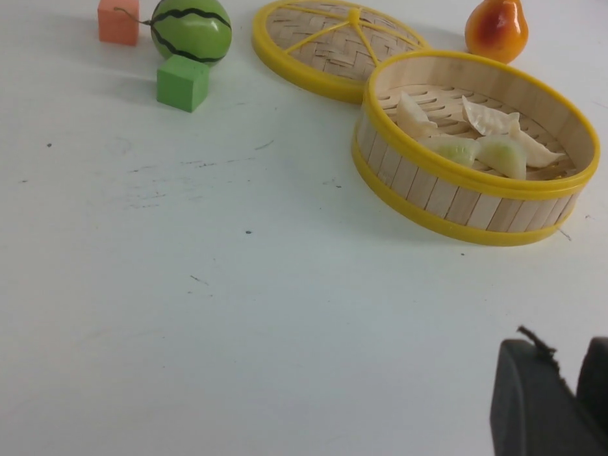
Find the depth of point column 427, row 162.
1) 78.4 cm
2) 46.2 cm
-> 2)
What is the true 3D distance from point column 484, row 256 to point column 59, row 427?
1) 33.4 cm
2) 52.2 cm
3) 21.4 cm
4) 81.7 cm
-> 1)
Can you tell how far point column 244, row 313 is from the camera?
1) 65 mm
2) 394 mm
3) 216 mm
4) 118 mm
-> 2)
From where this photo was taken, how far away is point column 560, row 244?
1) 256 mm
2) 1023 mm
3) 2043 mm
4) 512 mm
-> 4)
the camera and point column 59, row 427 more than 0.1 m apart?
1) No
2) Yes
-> 2)
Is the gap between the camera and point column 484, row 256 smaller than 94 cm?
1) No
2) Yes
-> 2)
